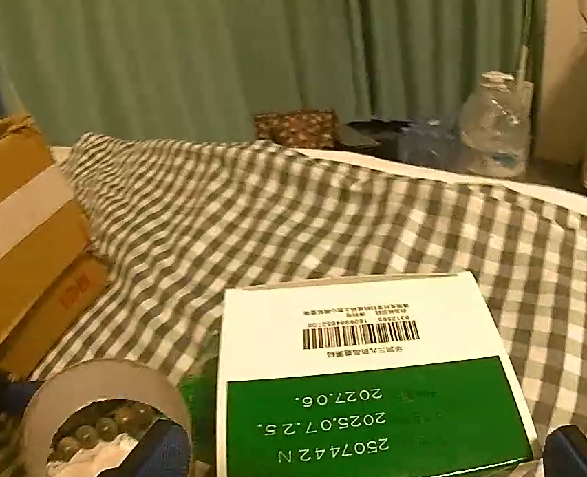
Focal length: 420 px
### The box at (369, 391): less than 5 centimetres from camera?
Nope.

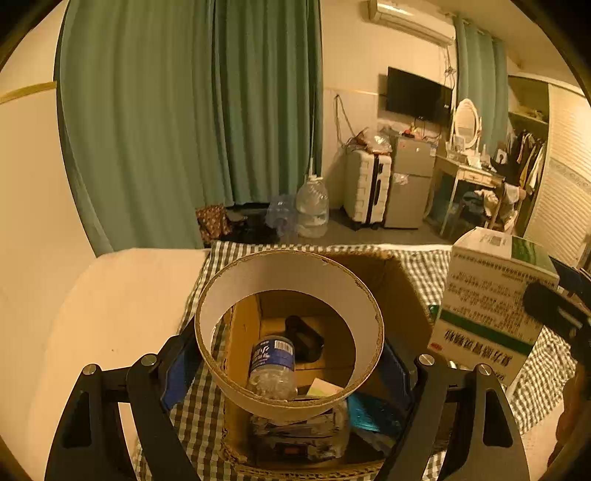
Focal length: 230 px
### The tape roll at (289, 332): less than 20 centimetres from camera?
Nope.

